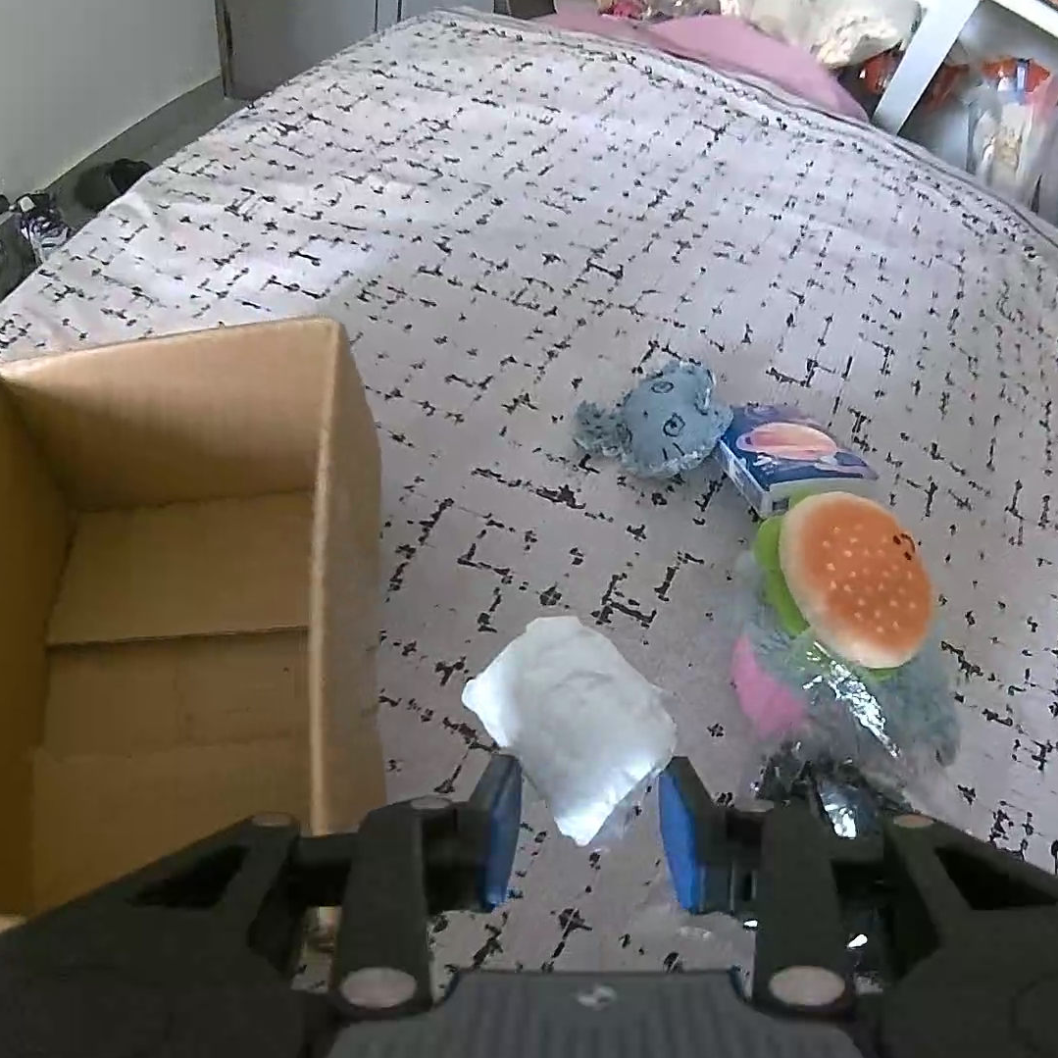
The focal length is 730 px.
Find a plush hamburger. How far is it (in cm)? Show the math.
Pixel: (843, 571)
Edges: (800, 502), (898, 666)
Size in pixels = sqrt((898 - 800)^2 + (666 - 502)^2) = 191 px
Actual size ≈ 5.8 cm
Distance from the camera = focal length * actual size / size in pixels = 730 * 5.8 / 191 = 22.2 cm
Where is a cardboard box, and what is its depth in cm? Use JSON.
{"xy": [135, 650], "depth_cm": 25.1}
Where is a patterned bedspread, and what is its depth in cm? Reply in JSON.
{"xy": [522, 217], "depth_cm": 40.8}
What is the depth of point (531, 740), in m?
0.135
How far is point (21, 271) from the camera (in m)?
0.890
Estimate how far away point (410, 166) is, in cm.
42.6
